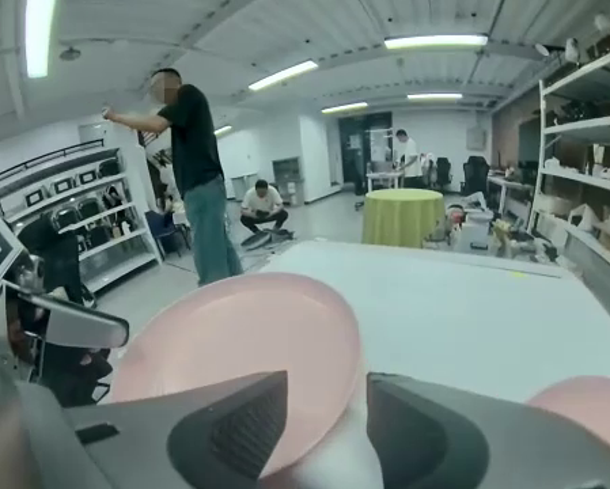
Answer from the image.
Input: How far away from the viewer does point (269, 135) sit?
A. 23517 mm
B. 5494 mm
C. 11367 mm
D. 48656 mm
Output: B
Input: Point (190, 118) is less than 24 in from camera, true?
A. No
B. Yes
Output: A
